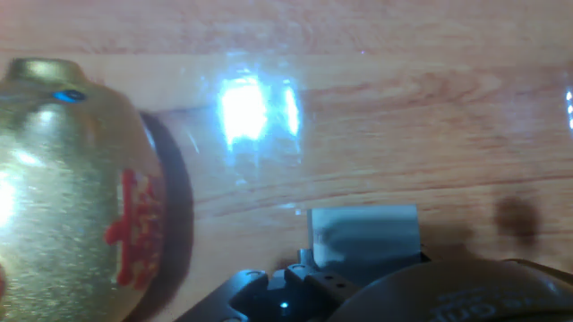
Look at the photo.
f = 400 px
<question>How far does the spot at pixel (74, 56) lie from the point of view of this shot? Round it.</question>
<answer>about 0.29m</answer>
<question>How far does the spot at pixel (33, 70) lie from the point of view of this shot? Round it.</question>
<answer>about 0.22m</answer>
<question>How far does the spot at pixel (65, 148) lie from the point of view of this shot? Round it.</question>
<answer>about 0.18m</answer>
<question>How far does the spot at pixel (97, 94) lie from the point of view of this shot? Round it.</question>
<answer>about 0.22m</answer>
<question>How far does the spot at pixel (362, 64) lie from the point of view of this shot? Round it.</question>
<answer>about 0.29m</answer>
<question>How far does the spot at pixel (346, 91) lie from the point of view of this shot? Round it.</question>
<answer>about 0.28m</answer>
